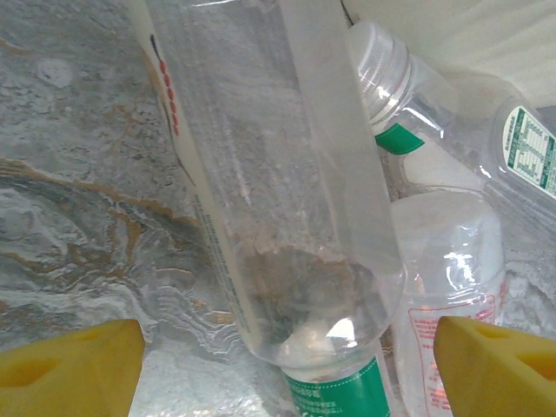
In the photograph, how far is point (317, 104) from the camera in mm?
169

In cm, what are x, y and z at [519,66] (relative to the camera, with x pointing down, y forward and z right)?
(-6.4, 15.1, 10.7)

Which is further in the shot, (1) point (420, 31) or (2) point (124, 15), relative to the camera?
(1) point (420, 31)

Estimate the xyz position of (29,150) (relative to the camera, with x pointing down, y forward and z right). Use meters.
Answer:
(-0.020, 0.117, -0.088)

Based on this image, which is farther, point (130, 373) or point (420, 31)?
point (420, 31)

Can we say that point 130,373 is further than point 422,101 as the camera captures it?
No

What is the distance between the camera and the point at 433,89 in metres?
0.150

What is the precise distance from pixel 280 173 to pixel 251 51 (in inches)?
2.24

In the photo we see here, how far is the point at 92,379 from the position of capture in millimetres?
71

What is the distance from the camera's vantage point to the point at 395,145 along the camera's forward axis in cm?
15.4

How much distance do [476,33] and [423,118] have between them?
1.83 inches

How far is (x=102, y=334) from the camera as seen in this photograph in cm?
7.9

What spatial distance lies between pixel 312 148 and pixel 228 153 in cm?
4.2

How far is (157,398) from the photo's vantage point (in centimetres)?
13.6

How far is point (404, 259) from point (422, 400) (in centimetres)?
8.5

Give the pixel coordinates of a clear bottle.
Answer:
(278, 191)

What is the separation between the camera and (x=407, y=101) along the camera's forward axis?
14.5cm

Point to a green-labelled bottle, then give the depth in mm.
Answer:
[339, 395], 118 mm

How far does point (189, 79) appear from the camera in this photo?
0.142 m
